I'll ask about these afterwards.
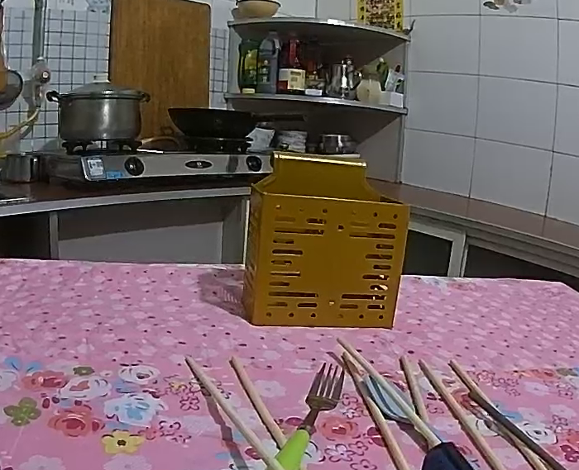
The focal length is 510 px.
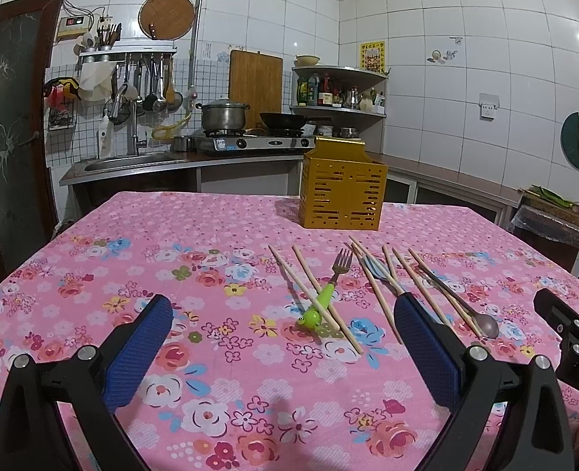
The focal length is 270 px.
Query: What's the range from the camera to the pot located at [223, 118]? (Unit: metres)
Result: about 1.281m
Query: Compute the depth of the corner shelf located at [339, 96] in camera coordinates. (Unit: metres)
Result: about 1.872m
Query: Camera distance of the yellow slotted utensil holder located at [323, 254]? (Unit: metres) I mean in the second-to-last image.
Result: about 0.494m
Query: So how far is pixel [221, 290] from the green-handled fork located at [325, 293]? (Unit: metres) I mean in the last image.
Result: about 0.118m
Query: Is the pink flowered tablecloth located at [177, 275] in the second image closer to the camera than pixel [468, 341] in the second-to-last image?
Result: yes
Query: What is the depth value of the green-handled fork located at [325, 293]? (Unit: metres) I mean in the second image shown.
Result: about 0.291m
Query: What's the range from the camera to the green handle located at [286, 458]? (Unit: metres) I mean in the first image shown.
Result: about 0.266m
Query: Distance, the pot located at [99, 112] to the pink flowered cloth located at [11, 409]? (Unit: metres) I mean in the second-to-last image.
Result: about 1.183m
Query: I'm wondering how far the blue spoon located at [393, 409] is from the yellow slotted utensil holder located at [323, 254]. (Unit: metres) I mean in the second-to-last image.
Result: about 0.186m
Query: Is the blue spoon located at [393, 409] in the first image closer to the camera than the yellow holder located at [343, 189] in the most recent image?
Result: yes
